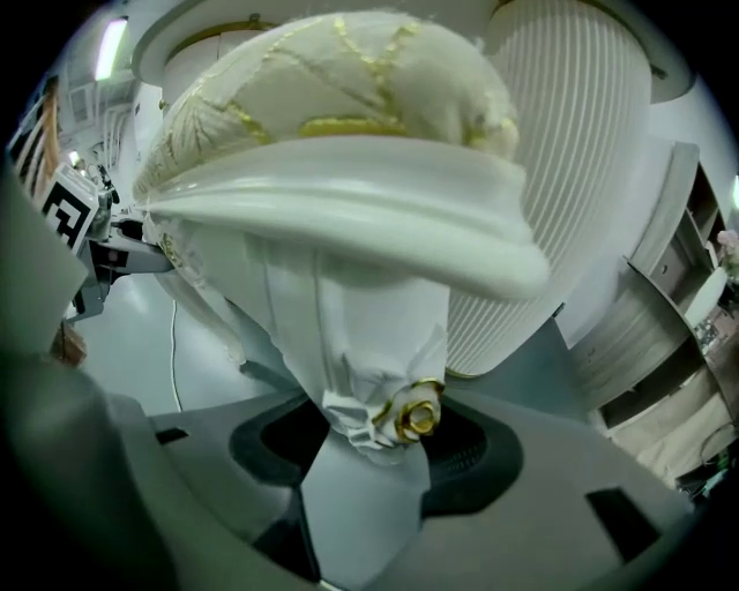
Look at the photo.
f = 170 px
- Let me know the depth of the point at [452, 379]. Give it in centimetres. Tell me briefly.
- Estimated at 37.9 centimeters.
